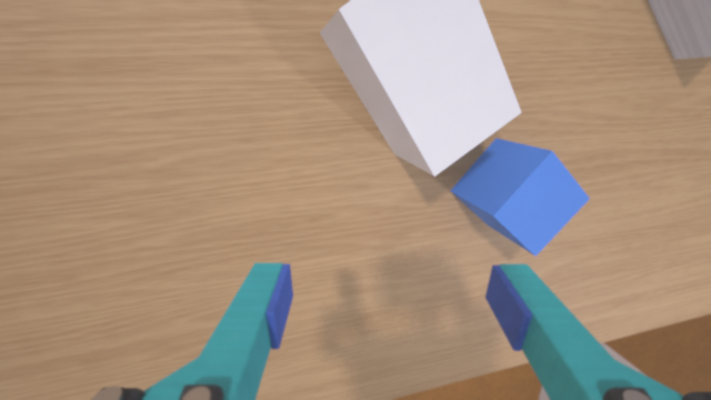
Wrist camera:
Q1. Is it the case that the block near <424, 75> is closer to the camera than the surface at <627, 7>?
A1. yes

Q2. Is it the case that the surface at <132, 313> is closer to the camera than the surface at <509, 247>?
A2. yes

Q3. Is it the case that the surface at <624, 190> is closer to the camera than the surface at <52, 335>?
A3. no

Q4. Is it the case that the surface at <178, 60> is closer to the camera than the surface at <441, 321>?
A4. yes

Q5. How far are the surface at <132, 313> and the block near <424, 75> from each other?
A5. 205 mm

